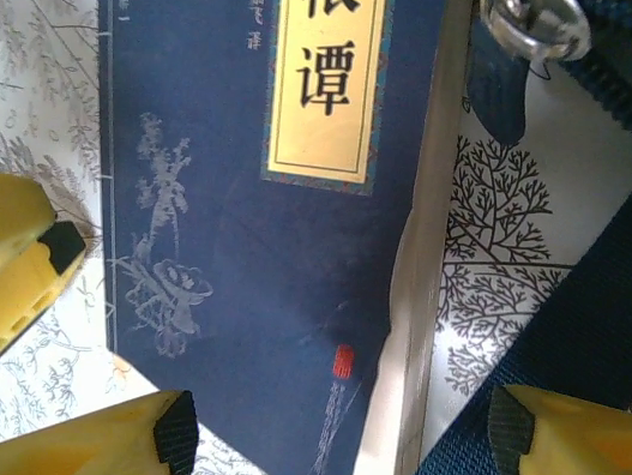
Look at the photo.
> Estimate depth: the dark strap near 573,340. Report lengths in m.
Estimated at 0.094 m.
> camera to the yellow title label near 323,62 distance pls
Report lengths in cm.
Around 10.8 cm.
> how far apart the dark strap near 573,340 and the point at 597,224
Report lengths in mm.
Approximately 24 mm.
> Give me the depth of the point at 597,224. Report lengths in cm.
9.1 cm.
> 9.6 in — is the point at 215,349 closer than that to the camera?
Yes
